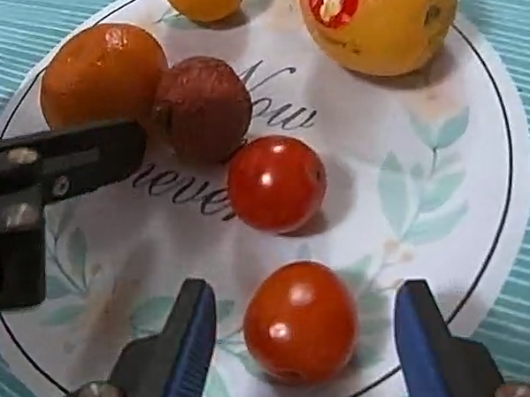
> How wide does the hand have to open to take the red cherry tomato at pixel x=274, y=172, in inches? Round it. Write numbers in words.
One inch
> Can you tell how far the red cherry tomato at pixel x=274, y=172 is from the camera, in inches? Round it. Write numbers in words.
Six inches
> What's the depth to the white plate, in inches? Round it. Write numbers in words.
Seven inches
